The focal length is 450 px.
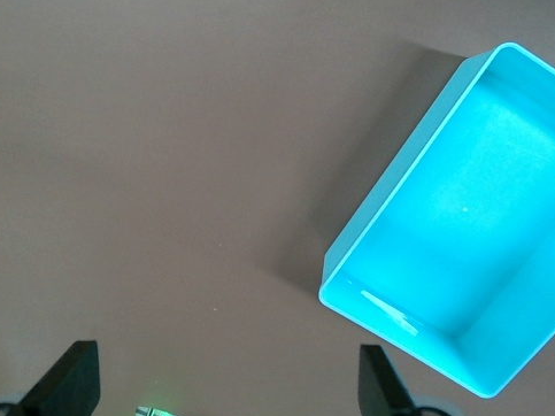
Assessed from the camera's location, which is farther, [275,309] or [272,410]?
[272,410]

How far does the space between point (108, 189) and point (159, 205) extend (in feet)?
0.228

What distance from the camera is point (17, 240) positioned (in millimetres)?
599

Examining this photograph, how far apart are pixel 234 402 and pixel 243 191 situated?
0.323 metres

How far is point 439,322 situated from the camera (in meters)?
0.608

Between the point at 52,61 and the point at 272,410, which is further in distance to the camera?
the point at 272,410

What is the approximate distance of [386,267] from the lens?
23.15 inches

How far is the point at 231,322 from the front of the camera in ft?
2.038

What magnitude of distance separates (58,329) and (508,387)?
643mm

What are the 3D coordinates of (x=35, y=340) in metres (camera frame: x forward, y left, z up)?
(0.645, 0.357, -0.195)

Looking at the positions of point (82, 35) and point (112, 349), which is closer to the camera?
point (82, 35)

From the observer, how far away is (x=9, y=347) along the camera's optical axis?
651 mm

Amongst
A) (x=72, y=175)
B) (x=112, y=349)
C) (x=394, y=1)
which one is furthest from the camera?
(x=112, y=349)

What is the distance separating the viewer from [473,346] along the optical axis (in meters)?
0.586

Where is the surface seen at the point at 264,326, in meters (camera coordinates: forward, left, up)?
(0.621, 0.018, -0.164)

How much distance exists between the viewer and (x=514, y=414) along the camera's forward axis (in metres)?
0.644

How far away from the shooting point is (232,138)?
54.6 centimetres

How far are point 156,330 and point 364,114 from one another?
0.409 m

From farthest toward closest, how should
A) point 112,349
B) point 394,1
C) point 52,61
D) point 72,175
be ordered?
1. point 112,349
2. point 72,175
3. point 52,61
4. point 394,1

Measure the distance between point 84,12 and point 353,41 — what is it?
0.318 m

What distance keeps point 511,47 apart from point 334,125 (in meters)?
0.200

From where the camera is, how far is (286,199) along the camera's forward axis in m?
0.566

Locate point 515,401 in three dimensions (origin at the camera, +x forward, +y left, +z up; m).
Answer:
(0.638, -0.332, -0.271)
